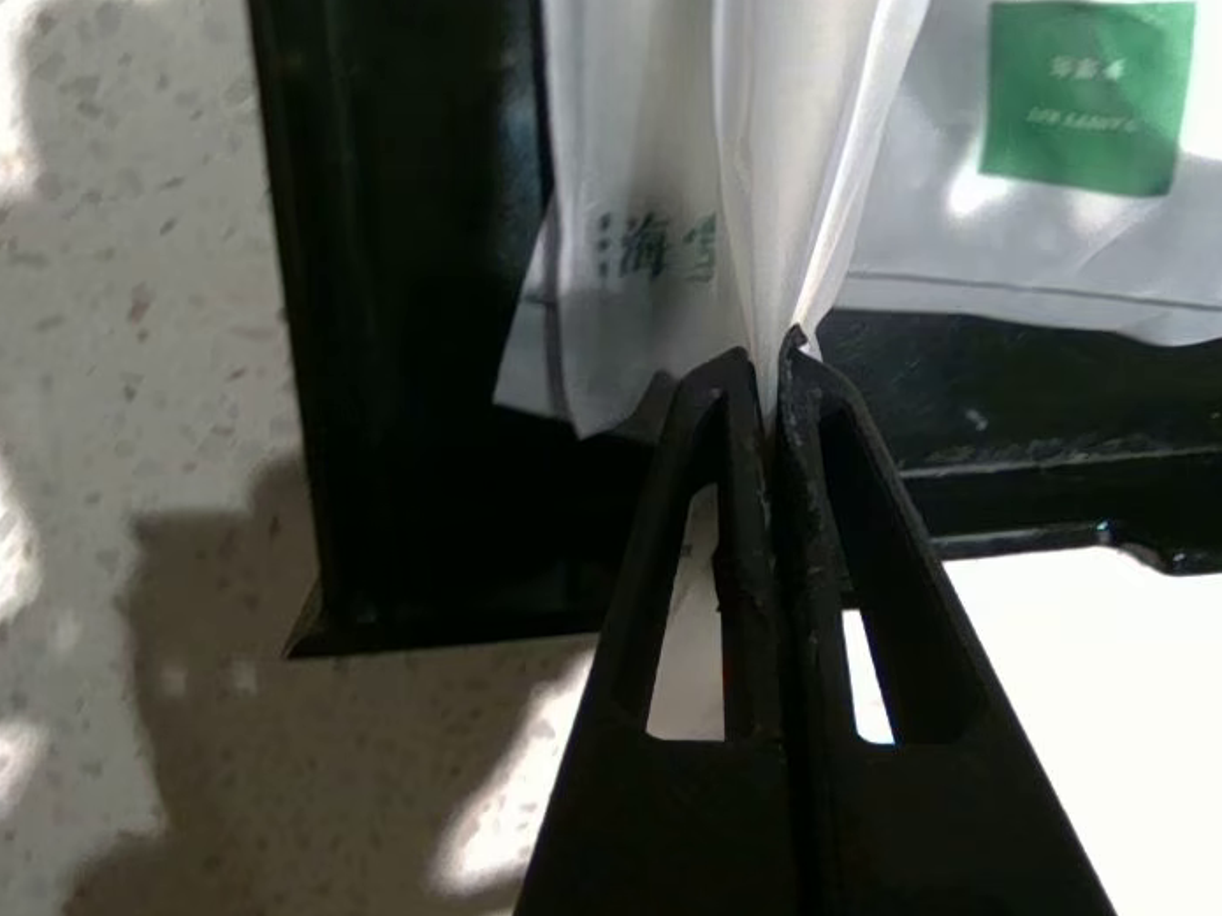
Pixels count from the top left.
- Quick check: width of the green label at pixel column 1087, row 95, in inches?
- Around 1.1 in, I'd say.
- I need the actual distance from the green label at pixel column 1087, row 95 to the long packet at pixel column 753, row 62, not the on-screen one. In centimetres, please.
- 5.9 cm or so.
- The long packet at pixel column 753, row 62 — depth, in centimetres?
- Roughly 14.4 cm from the viewpoint.
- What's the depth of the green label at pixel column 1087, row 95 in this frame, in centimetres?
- The green label at pixel column 1087, row 95 sits about 17.1 cm away.
